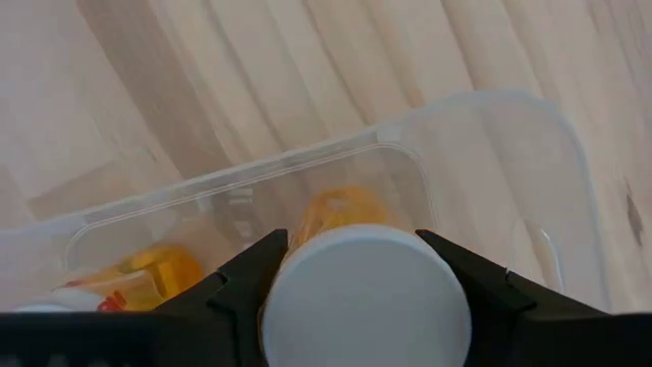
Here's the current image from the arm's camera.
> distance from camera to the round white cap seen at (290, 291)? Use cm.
6.9
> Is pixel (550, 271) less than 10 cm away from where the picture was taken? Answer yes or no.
No
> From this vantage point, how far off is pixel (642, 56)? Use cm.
16.1
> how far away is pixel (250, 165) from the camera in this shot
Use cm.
15.7
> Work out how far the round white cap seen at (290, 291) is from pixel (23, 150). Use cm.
16.0
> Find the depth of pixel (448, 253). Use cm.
8.6
